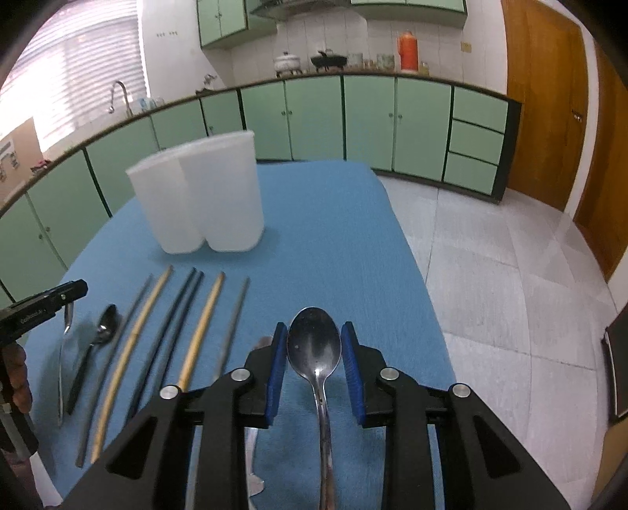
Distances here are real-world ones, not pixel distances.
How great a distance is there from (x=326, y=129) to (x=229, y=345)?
1.778 m

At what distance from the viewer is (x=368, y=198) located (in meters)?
0.338

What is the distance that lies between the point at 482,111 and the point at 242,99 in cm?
185.2

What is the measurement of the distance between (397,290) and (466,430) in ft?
0.550

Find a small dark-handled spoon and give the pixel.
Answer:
(102, 333)

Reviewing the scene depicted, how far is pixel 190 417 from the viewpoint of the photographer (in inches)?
2.45

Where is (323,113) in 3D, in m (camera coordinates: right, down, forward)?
(0.068, -1.122, 1.499)

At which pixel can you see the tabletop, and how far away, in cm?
(333, 235), 27.6 cm

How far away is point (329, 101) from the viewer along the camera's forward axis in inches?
55.51

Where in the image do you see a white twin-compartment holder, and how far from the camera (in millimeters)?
(204, 196), 213 millimeters

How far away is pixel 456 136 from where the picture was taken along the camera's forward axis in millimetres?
1170

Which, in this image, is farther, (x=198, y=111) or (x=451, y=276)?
(x=198, y=111)

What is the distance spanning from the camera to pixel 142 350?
0.174 m

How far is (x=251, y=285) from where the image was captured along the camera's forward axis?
227 millimetres

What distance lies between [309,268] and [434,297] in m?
0.758

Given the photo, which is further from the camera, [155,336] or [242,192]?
[242,192]

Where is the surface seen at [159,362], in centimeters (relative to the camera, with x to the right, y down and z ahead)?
(-13.2, 8.2, 16.6)

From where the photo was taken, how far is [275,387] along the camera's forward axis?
0.257 ft

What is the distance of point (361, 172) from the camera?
0.417m

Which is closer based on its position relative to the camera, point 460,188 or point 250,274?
point 250,274

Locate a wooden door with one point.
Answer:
(542, 101)
